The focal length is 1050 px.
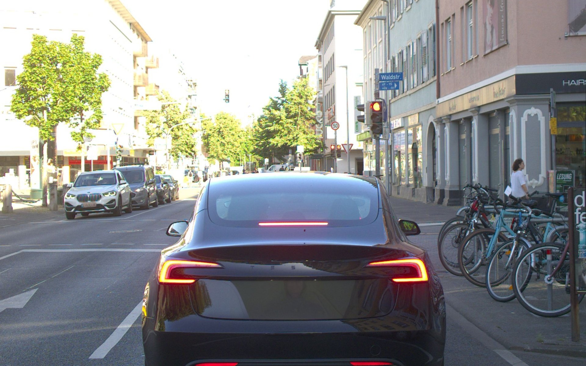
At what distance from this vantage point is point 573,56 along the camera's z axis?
26862mm

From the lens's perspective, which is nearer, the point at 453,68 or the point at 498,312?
the point at 498,312

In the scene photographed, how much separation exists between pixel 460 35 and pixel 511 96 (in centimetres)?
848

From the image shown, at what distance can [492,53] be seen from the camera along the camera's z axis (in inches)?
1245

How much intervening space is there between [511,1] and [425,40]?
16.5 meters

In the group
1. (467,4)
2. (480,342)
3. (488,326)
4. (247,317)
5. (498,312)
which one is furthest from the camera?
(467,4)

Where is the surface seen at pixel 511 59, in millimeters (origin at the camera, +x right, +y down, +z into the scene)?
(6116, -3326, 29060)

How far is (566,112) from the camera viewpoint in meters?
27.2

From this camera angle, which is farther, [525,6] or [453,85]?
[453,85]

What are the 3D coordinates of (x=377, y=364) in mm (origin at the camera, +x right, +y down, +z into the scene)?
(468, 1000, 5687)

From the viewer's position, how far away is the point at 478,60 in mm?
33996

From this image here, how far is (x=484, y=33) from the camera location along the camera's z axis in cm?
3280

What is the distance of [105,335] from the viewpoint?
938 cm

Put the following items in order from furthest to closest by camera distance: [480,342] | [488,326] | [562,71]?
1. [562,71]
2. [488,326]
3. [480,342]

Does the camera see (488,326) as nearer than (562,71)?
Yes

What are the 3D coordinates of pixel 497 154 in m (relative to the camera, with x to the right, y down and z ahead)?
(6.39, -0.75, 32.29)

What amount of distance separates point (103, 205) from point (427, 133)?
17029 mm

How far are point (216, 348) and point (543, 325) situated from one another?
4.91 m

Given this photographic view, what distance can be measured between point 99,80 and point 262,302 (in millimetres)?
47256

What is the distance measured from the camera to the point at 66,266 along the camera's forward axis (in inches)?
636

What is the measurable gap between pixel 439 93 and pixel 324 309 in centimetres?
3684

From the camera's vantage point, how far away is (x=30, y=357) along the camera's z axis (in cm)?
836

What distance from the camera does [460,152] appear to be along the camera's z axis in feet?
122
